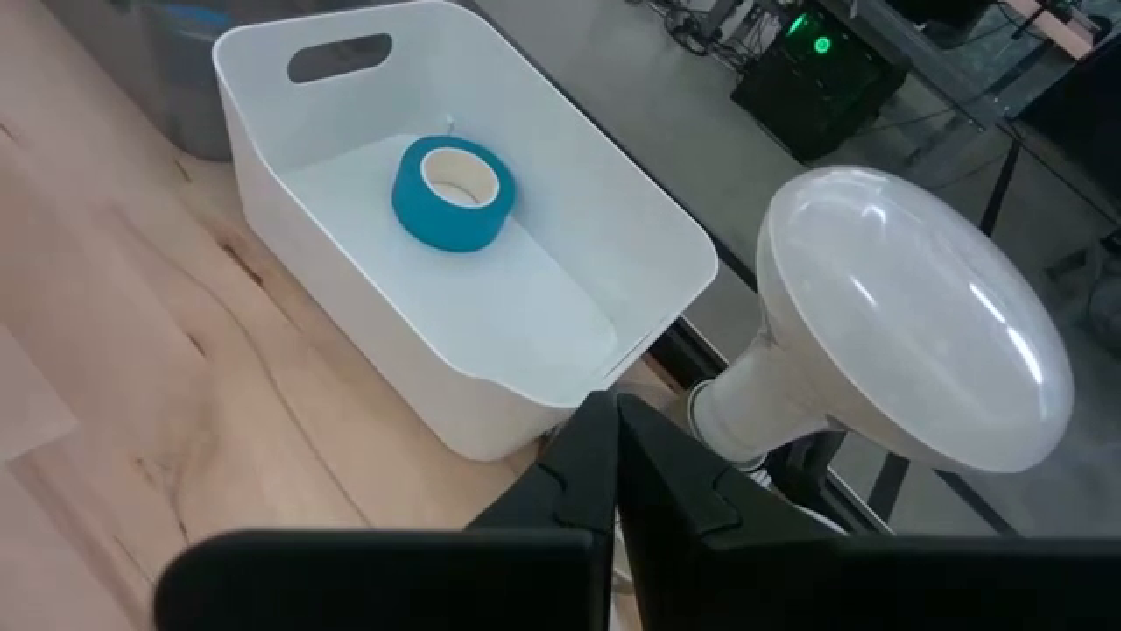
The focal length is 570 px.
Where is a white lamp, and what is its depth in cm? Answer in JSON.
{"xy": [908, 353], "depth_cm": 12.8}
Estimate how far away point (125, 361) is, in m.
0.214
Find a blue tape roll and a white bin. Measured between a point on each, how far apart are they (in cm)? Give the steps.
Blue tape roll: at (452, 186), depth ≈ 30.3 cm
White bin: at (500, 330), depth ≈ 29.2 cm
Difference in the image plane ≈ 8.1 cm
Depth difference = 30.3 - 29.2 = 1.1 cm
Total distance = √(difference in the image plane² + depth difference²) = √(8.1² + 1.1²) = 8.2 cm
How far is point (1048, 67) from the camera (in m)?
2.240
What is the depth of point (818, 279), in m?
0.140
